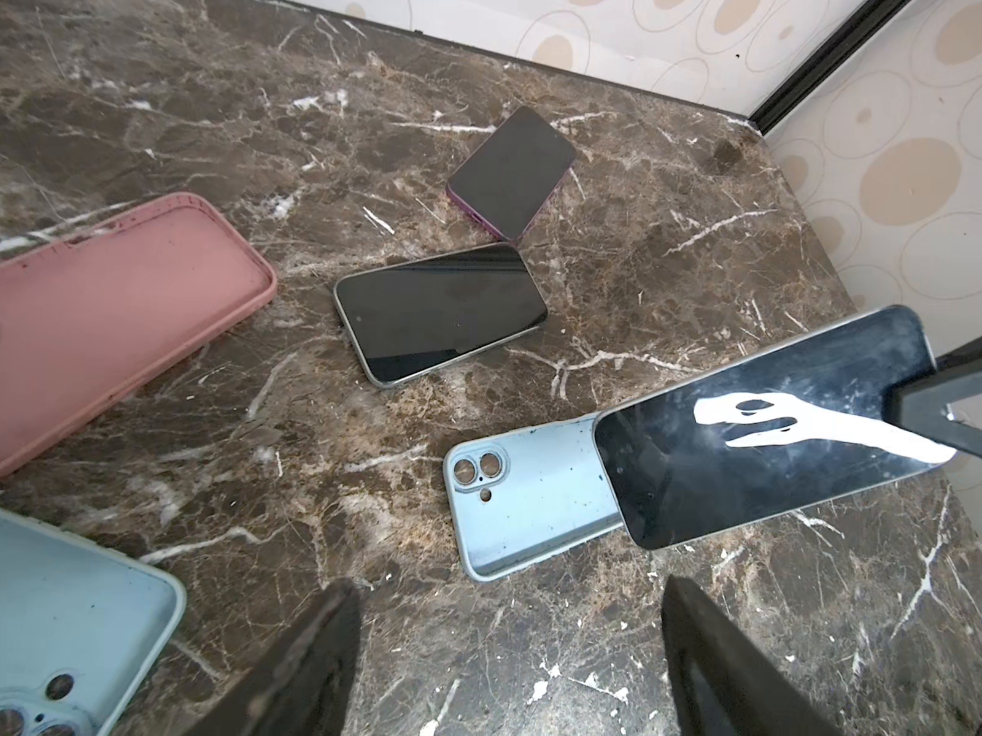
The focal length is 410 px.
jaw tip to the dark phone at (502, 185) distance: 319 millimeters
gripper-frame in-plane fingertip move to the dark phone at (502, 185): 3 millimeters to the left, then 60 millimeters up
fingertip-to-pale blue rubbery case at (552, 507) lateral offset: 29 millimeters to the right
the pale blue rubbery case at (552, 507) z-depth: 272 millimeters
